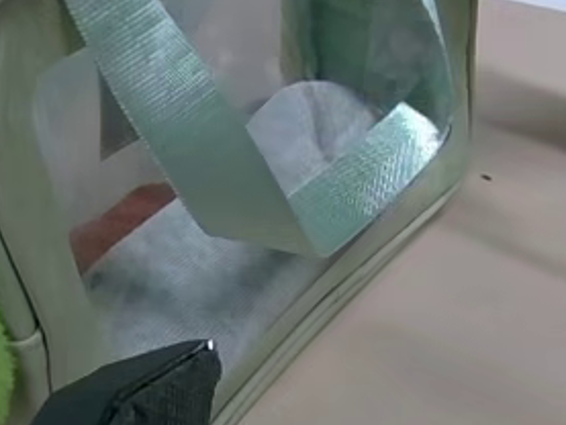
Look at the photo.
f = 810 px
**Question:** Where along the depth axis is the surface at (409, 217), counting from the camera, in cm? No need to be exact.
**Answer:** 35 cm

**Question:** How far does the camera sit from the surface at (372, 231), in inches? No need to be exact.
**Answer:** 13 in

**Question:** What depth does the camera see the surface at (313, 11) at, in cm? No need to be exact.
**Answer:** 33 cm

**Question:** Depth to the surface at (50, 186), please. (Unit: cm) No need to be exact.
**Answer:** 19 cm

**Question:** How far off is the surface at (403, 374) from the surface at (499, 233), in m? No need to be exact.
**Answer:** 0.10 m

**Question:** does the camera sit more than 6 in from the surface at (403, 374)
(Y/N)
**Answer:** Y

